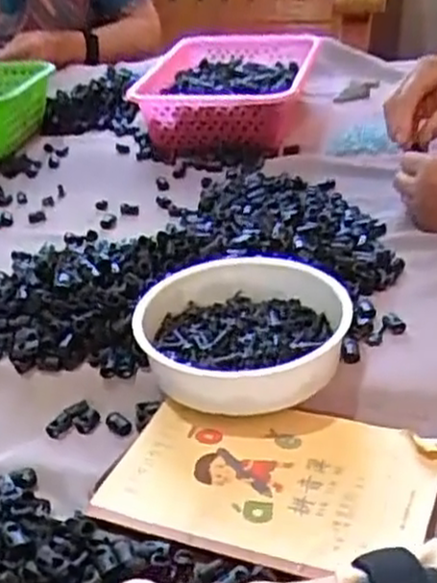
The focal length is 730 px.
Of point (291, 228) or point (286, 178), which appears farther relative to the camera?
point (286, 178)

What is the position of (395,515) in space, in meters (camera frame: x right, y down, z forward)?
(0.110, 0.139, 0.440)

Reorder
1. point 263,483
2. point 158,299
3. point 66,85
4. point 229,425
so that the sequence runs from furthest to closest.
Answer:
point 66,85, point 158,299, point 229,425, point 263,483

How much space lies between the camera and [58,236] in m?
0.800

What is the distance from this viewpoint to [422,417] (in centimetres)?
52.0

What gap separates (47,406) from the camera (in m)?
0.574

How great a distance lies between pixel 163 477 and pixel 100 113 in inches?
29.46

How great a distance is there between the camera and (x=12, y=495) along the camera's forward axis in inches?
18.47

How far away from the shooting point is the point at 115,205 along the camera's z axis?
33.59 inches

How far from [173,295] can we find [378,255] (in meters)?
0.206

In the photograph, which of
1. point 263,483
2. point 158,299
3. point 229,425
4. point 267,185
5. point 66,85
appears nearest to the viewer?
point 263,483

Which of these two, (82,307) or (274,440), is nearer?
(274,440)

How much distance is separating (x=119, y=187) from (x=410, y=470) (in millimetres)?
536

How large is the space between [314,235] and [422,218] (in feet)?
0.405

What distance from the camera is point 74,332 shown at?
59.7 centimetres

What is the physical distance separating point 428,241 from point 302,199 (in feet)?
0.461

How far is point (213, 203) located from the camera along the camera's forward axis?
0.818m

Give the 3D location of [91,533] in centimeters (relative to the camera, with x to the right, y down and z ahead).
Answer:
(-7.8, 14.8, 43.0)

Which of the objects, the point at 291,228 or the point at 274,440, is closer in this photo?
the point at 274,440

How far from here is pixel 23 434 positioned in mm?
546

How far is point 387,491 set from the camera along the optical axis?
459 millimetres

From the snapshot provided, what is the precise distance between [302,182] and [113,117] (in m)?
0.384

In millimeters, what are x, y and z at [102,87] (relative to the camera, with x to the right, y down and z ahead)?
(-171, -293, 1144)
